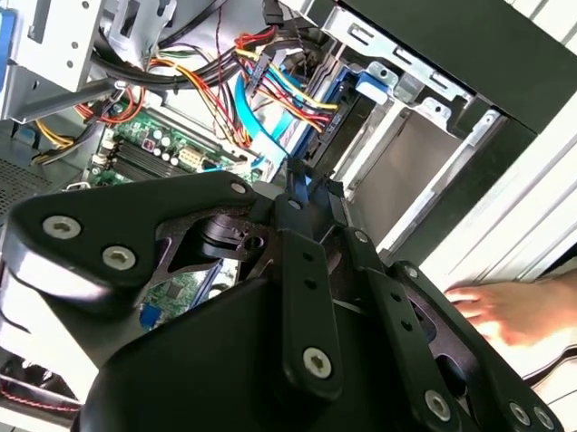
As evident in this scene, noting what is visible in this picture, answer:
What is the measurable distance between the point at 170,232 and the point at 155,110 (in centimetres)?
29.5

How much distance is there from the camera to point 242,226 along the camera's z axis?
0.111m

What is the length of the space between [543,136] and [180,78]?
1.143 feet

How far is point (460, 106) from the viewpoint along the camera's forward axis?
0.186 meters

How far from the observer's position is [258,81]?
0.180m

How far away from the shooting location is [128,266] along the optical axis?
0.221 feet

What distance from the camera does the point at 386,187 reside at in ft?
1.035

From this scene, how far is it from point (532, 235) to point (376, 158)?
0.685 feet

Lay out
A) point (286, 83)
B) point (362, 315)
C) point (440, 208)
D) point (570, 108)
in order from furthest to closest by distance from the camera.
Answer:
point (570, 108)
point (440, 208)
point (286, 83)
point (362, 315)

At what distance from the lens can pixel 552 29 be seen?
31.3 centimetres

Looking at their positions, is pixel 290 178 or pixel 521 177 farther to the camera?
pixel 521 177

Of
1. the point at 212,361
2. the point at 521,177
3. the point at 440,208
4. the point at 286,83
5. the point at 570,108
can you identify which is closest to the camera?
the point at 212,361

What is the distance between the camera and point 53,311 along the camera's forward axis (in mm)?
64

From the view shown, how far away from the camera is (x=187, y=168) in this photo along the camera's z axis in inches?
14.15

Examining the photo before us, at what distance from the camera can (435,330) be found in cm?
10.9

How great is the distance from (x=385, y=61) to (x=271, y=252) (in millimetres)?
134

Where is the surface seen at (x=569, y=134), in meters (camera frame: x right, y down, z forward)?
(0.278, -0.081, 0.352)

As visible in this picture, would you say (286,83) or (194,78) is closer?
(286,83)

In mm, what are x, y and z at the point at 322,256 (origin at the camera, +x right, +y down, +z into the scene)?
(9, 11, 97)

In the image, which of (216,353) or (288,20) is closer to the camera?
(216,353)

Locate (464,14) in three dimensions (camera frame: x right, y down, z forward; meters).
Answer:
(0.079, -0.090, 0.159)

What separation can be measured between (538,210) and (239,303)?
42.4 centimetres

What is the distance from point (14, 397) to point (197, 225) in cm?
32.2
